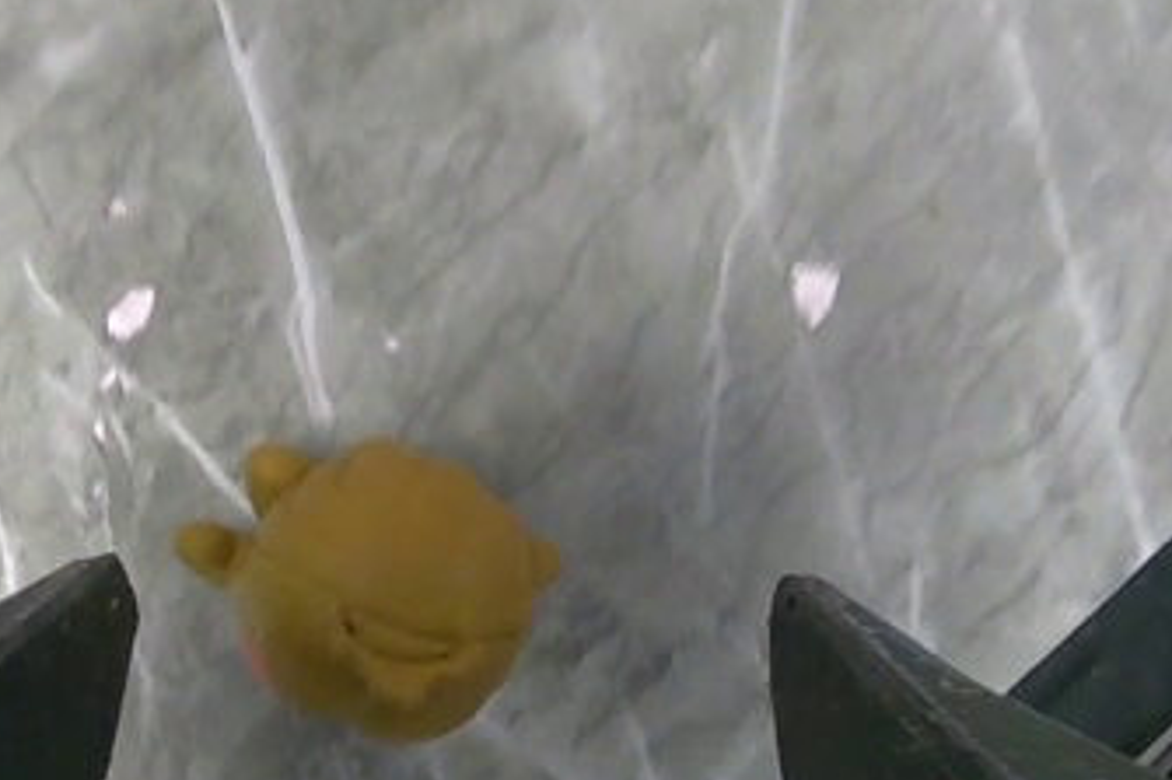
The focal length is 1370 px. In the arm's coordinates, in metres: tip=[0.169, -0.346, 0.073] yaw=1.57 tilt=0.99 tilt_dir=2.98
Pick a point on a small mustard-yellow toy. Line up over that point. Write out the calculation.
Small mustard-yellow toy: pixel (383, 589)
Spot straight below the gripper: (434, 600)
Gap right in the image ~ -0.005 m
Gap up in the image ~ 0.002 m
Image right, in the arm's axes = (cos(yaw), sin(yaw)) = (cos(1.57), sin(1.57)) = (0.001, 1.000)
Image up, in the arm's axes = (-sin(yaw), cos(yaw)) = (-1.000, 0.001)
Move = gap right * image right + gap up * image up = -0.005 * (0.001, 1.000) + 0.002 * (-1.000, 0.001) = (-0.002, -0.005) m
Target = tip + move = (0.169, -0.346) + (-0.002, -0.005) = (0.167, -0.351) m
Distance to move = sqrt((-0.002)**2 + (-0.005)**2) = 0.005 m
Lined up to begin with (within 0.02 m)? 0.005 < 0.02, so yes
